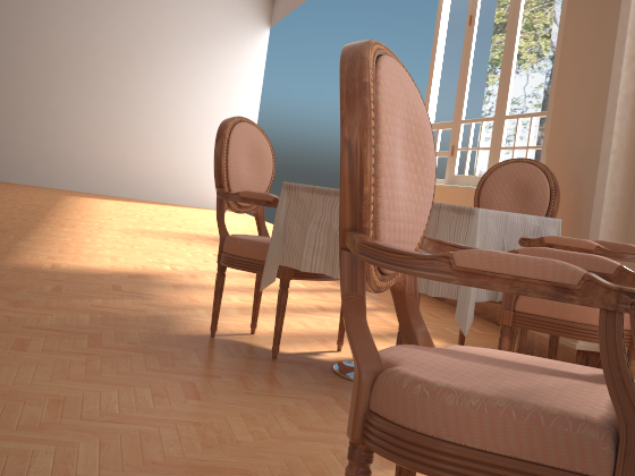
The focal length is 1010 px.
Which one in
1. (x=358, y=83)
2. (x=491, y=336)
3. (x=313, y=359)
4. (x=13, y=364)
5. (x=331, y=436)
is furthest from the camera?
(x=491, y=336)

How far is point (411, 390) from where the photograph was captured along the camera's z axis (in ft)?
4.67

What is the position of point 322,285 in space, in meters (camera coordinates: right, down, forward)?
(0.03, 0.33, 7.04)

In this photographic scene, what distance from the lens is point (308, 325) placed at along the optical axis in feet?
16.1

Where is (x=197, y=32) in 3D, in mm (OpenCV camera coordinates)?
(-2185, -3760, 18126)

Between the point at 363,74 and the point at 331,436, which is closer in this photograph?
the point at 363,74

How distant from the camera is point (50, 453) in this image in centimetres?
226

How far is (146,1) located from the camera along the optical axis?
17.9 metres

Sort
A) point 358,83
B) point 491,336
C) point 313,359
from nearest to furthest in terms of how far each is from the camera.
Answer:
point 358,83
point 313,359
point 491,336

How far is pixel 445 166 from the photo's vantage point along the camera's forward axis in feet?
25.7

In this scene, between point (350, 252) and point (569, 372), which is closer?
point (350, 252)

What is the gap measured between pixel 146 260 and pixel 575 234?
3452mm

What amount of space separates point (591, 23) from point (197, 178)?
46.5ft

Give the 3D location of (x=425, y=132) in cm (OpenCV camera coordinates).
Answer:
(19, -18, 174)

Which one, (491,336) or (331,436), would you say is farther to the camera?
(491,336)

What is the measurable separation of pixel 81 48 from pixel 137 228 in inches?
335

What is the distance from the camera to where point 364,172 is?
4.86ft

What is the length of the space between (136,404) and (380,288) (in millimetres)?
1384

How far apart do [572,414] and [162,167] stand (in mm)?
17217

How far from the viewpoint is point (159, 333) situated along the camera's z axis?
13.3 feet

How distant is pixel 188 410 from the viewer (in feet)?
9.36

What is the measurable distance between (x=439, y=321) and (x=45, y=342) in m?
2.88

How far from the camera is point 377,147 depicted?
1507 mm
